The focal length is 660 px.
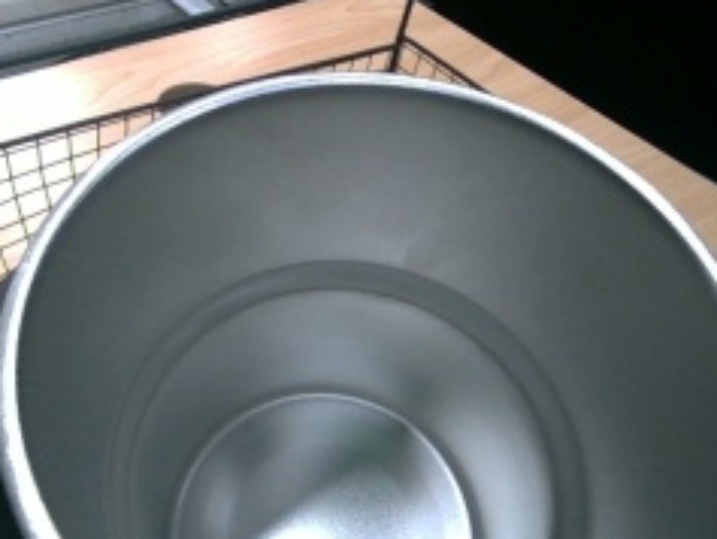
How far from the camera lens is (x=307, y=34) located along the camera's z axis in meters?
0.515

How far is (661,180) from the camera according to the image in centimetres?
44.8

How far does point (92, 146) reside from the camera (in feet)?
1.283

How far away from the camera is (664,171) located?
456 mm

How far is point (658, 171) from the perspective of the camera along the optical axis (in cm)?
45.5

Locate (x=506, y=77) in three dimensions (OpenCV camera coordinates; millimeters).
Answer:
(113, -147, 513)

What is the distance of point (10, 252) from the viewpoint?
32.3 cm

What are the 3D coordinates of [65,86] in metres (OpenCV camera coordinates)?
(-0.193, -0.120, 0.427)

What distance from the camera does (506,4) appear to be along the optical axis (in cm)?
127.6

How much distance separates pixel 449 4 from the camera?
141.6 centimetres

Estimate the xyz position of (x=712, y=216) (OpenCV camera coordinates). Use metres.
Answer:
(0.226, -0.034, 0.431)

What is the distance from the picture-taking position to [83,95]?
1.385 ft
